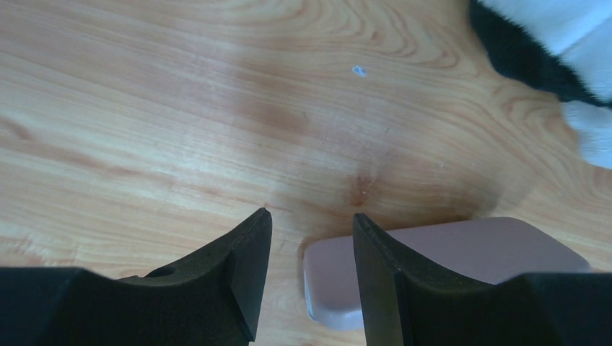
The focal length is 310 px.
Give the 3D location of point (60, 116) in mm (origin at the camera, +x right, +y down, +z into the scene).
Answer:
(-143, -34, 176)

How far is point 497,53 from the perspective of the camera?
164 mm

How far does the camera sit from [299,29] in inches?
6.84

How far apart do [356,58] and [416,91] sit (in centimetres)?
4.5

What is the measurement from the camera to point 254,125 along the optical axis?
19.4 centimetres

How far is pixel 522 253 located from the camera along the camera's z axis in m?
0.185

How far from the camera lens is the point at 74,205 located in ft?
0.653

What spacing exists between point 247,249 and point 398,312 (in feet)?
0.162

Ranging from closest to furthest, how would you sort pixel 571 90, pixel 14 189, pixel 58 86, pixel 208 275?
1. pixel 208 275
2. pixel 571 90
3. pixel 58 86
4. pixel 14 189

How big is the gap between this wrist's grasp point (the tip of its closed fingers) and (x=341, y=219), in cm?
8.7

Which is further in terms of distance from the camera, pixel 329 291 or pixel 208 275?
pixel 329 291

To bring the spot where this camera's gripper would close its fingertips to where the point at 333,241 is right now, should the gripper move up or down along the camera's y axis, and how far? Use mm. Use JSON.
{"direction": "down", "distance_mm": 27}

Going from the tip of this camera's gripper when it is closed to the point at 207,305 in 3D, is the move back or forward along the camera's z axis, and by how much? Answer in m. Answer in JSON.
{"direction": "back", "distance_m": 0.086}

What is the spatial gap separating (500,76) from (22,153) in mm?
299

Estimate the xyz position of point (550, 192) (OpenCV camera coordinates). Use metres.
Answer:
(0.193, 0.013, 0.249)

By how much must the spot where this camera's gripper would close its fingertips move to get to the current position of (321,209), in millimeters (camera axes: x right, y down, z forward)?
(8, 5, 77)

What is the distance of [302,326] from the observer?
0.904 feet

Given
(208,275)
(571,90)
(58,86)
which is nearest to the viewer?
(208,275)

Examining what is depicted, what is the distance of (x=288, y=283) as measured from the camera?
252mm

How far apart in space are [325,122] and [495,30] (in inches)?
4.03

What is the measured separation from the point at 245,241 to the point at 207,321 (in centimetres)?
3.8

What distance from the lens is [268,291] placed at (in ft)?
0.829

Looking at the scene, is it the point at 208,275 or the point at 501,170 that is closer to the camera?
the point at 208,275

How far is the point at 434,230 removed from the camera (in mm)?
215

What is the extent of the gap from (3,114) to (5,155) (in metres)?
0.025

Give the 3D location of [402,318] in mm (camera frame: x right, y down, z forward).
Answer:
(19, 30, 66)

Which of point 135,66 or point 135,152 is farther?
point 135,152
